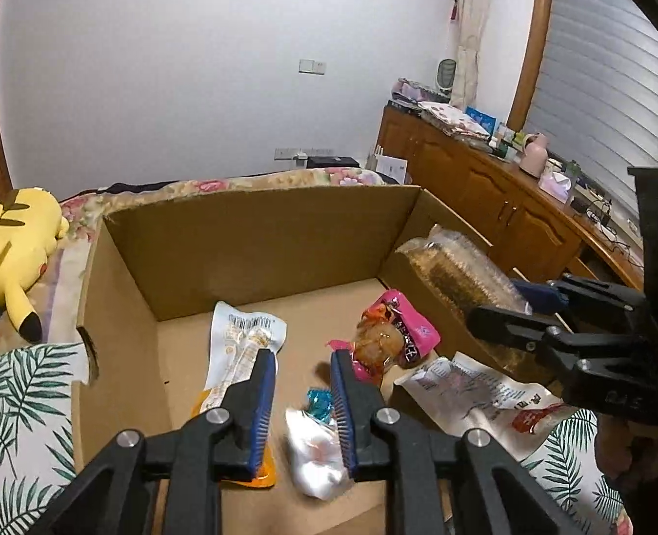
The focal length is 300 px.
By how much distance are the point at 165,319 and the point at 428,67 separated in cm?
240.7

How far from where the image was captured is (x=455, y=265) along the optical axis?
15.4 centimetres

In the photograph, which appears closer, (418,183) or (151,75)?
(151,75)

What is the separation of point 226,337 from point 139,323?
0.254ft

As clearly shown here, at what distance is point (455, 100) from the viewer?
64.19 inches

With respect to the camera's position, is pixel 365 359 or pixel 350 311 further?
pixel 350 311

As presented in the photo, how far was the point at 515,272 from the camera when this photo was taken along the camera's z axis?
0.224m

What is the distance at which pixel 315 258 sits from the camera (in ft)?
0.986

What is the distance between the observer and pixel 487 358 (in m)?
0.246

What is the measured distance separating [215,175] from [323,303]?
68.76 inches

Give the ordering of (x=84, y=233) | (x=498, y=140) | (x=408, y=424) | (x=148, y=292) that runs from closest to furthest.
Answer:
(x=408, y=424) → (x=148, y=292) → (x=84, y=233) → (x=498, y=140)

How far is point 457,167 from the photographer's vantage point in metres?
1.500

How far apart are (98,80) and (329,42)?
53.76 inches

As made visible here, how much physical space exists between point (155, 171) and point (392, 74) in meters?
1.719

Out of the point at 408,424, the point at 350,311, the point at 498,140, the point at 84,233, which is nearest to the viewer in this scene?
the point at 408,424

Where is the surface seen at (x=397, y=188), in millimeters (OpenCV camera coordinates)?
(70, -80, 292)

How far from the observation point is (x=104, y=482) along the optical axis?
0.141ft

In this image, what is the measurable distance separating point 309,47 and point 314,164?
0.804 meters

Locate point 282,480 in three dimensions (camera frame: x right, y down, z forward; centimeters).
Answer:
(-3.0, 15.3, 17.5)

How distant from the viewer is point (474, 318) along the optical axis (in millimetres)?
145

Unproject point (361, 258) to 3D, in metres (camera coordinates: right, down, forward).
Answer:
(0.036, -0.010, 0.334)

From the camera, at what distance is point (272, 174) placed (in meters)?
1.124

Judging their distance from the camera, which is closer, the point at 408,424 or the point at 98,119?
the point at 408,424
